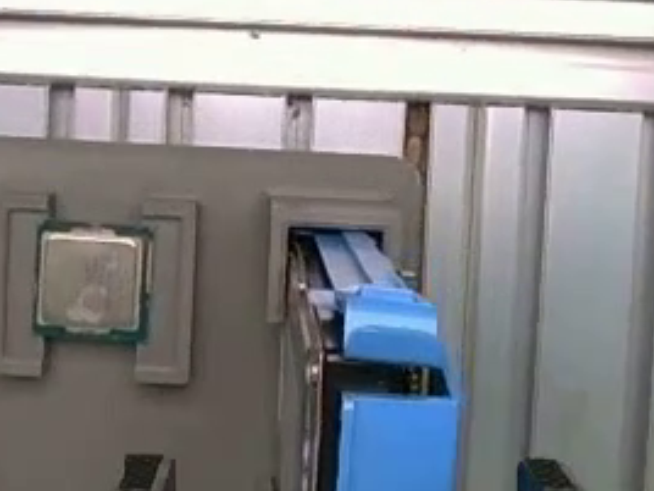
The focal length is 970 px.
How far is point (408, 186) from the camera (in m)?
0.319
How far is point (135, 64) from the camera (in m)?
0.324
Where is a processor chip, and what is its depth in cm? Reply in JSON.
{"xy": [93, 267], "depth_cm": 30.5}
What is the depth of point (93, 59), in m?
0.325
